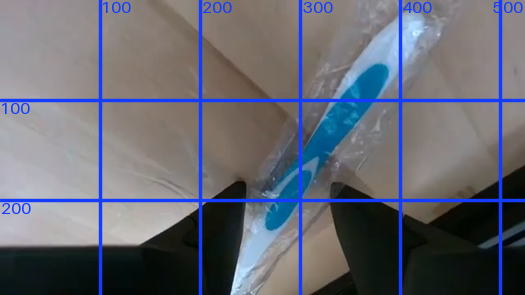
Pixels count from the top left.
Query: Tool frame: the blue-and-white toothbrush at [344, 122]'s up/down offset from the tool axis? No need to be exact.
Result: Up by 3 cm.
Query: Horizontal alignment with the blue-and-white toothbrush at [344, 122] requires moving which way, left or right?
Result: Right.
